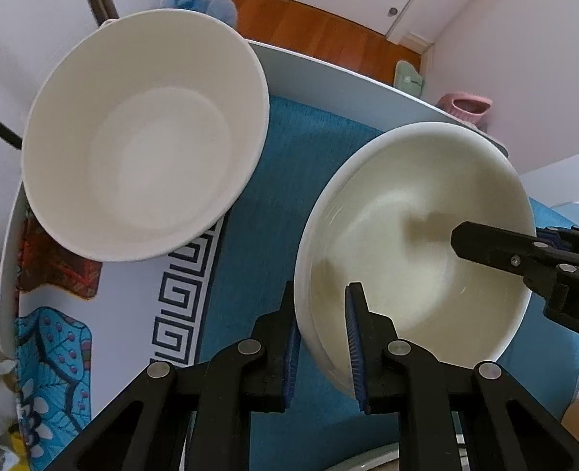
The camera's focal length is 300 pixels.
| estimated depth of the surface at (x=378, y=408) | 0.064 m. |
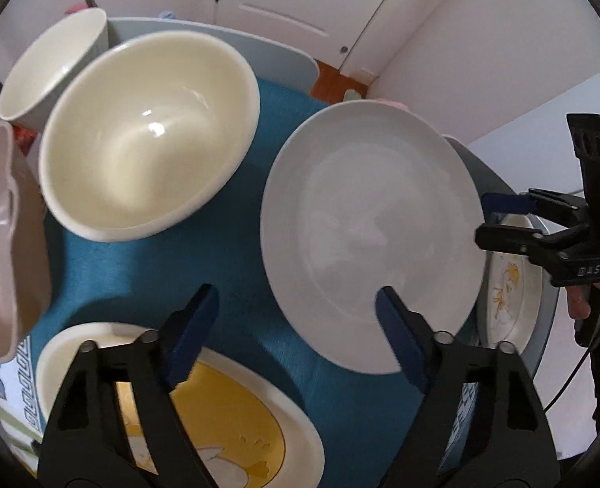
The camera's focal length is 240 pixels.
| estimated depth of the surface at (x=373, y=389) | 0.153 m. |
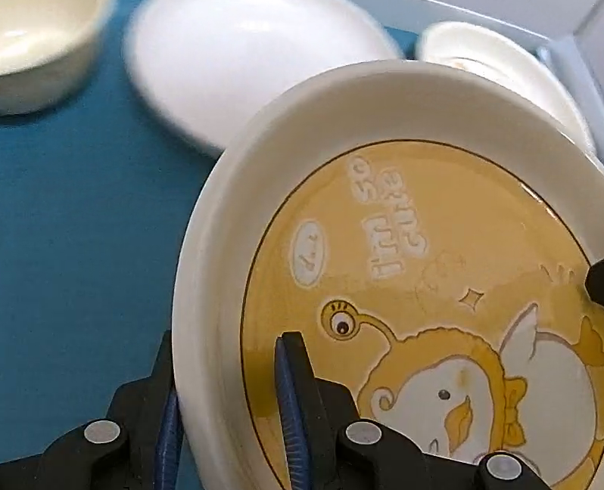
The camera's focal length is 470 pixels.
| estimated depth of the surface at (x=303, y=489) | 0.072 m. |
